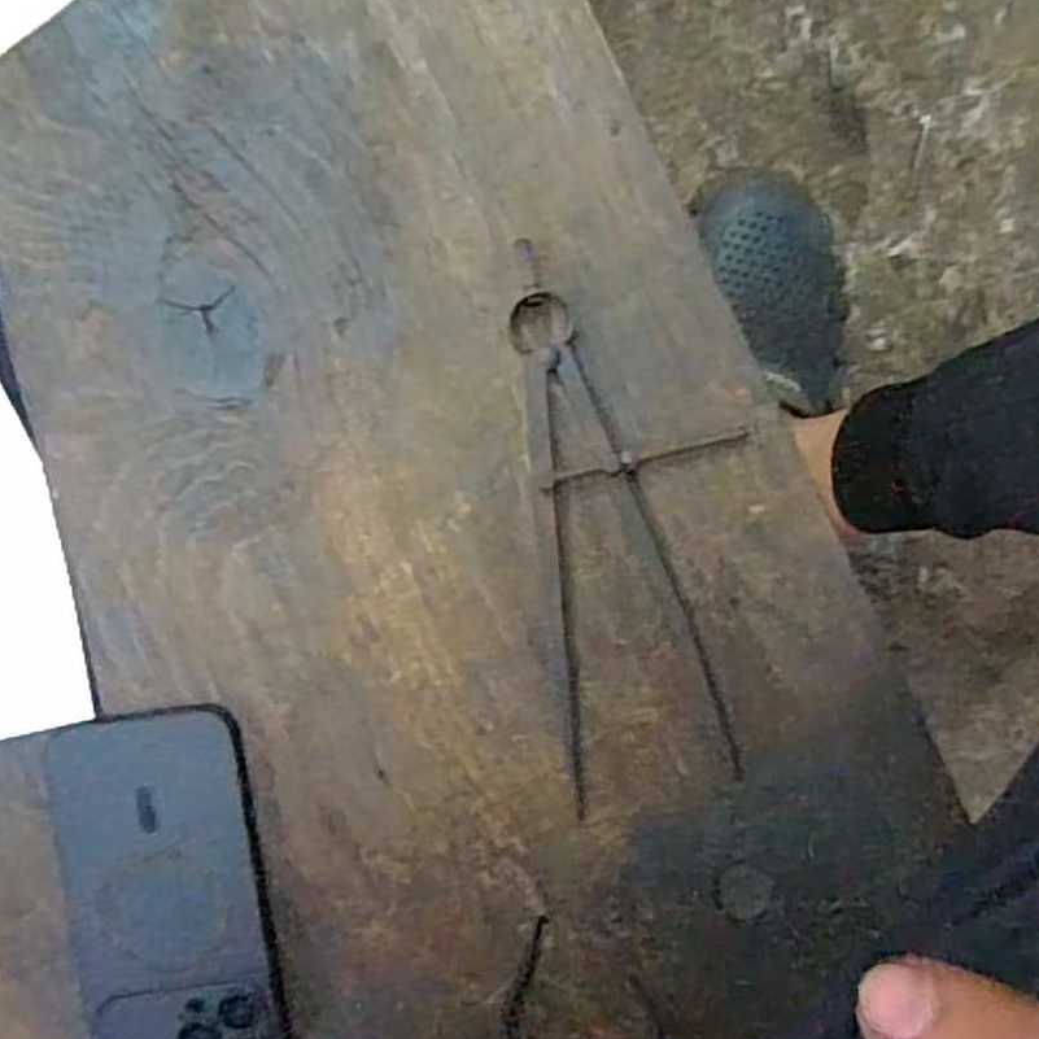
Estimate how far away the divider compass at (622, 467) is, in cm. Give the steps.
Edges: (521, 238), (586, 816)
Actual size ≈ 24.1 cm
Apparent size = √((586 - 521)² + (816 - 238)²) = 582 px
Focal length ≈ 1030 px
Distance = focal length × actual size / apparent size = 1030 × 24.1 / 582 = 42.7 cm
